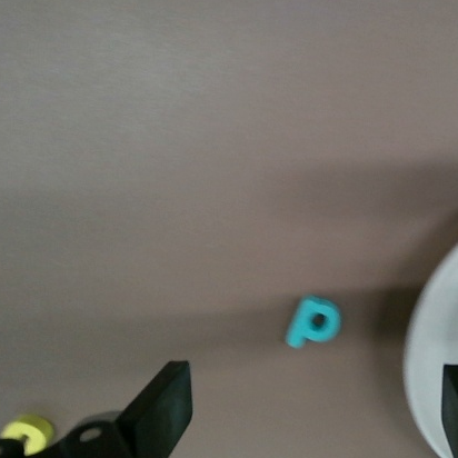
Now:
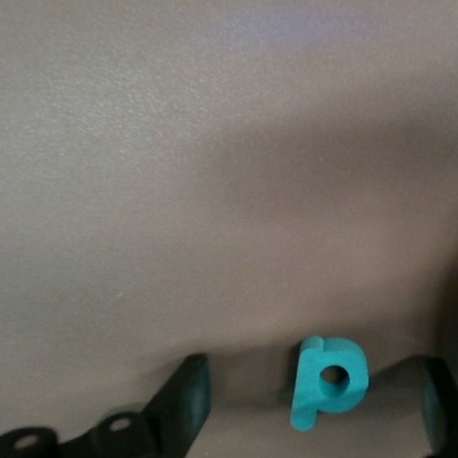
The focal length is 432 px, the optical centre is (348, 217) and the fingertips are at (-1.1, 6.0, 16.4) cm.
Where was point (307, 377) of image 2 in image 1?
[302, 316]
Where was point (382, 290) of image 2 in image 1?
[357, 276]
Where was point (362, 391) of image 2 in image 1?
[336, 332]
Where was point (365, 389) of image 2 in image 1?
[337, 332]
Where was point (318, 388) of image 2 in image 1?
[307, 324]
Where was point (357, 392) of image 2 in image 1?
[332, 332]
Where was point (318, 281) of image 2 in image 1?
[321, 263]
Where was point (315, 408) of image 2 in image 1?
[304, 336]
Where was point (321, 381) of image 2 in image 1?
[309, 321]
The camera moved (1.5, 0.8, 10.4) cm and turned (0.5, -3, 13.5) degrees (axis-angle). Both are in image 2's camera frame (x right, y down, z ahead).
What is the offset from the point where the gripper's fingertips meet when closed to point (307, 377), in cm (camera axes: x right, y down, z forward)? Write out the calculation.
Same point in image 1: (302, 316)
Lens distortion: small
Corrected for the turn = (302, 316) rotated by (-0.5, 3, -13.5) degrees = (349, 325)
Disparity in y = 325 - 377 = -52 px
Pixels from centre = 325 - 217 = 108 px
Depth = (focal length * move down - pixels from centre * move ahead) / disparity = (432 * 0.8 - 108 * 10.4) / (-52) = (345.6 - 1123.2) / (-52) = -777.6 / (-52) = 15.0 cm
Right of the camera = (x - centre x) * depth / focal length = (307 - 348) * 15.0 / 432 = -1.4 cm
Down from the camera = (y - centre y) * depth / focal length = (377 - 217) * 15.0 / 432 = 5.6 cm
From the fingertips = (right, down, depth) - fingertips = (-1.4, 5.6, 15.0) - (-1.1, 6.0, 16.4) = (-0.3, -0.4, -1.4) cm
Is that point where the fingertips would close? yes
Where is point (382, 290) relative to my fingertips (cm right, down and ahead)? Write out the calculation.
Same point in image 1: (357, 276)
Lens distortion: small, but the shift is too small to rely on once the turn is undone
Depth by eye ~ 14.6 cm
Right of the camera = (x - centre x) * depth / focal length = (382 - 348) * 14.6 / 432 = 1.1 cm
Down from the camera = (y - centre y) * depth / focal length = (290 - 217) * 14.6 / 432 = 2.5 cm
From the fingertips = (right, down, depth) - fingertips = (1.1, 2.5, 14.6) - (-1.1, 6.0, 16.4) = (2.2, -3.5, -1.8) cm
Is that point where the fingertips would close? no
